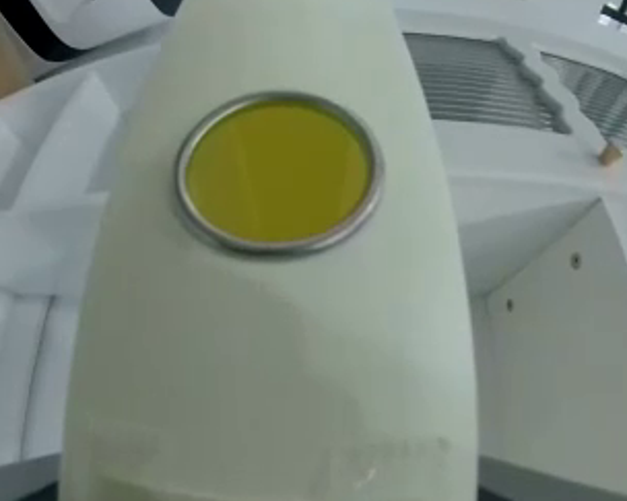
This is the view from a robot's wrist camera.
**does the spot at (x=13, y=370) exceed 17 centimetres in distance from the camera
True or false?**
true

